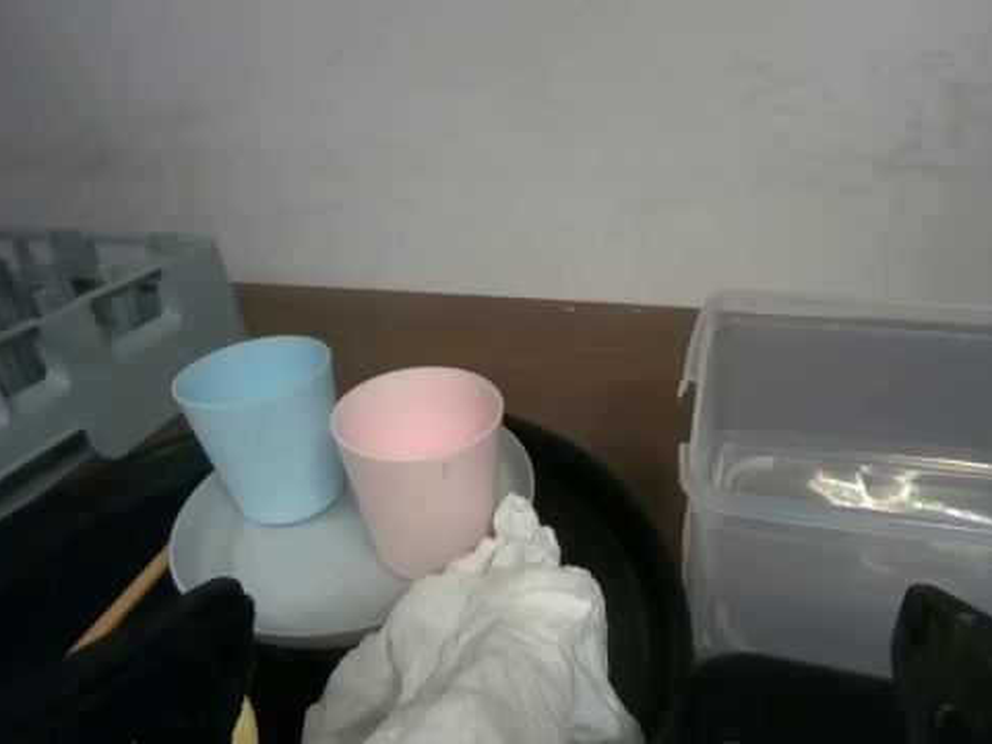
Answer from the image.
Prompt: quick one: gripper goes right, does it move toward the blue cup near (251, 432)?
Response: no

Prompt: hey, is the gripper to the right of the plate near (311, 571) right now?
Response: yes

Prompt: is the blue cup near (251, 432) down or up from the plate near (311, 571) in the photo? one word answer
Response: up

